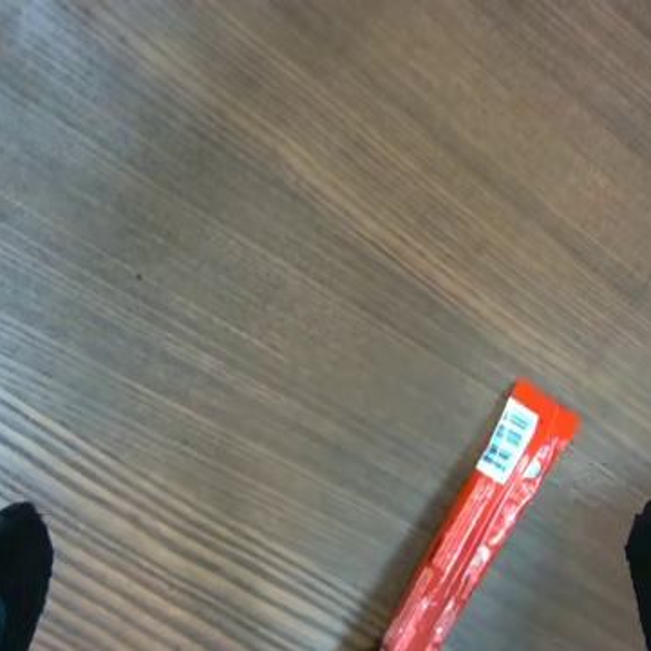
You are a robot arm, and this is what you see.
lateral move to align with the red stick pack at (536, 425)	Right by 8 cm
fingertips to the red stick pack along approach axis	14 cm
